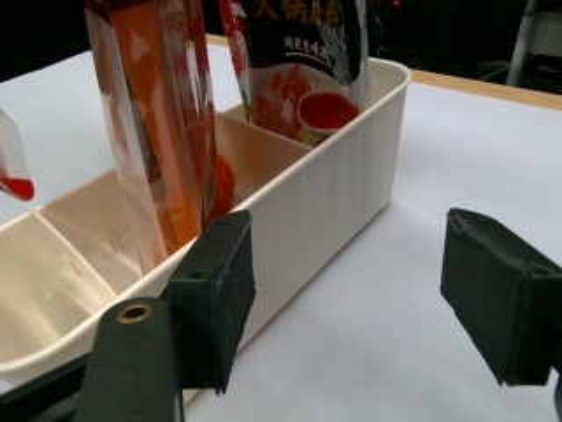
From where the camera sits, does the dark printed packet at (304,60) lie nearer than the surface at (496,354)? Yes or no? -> no
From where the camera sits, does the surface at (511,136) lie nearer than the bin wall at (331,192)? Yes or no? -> no
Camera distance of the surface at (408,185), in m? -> 0.279 metres
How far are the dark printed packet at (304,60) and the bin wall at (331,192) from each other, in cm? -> 7.9 centimetres
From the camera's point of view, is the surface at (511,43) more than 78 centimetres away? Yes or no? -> yes
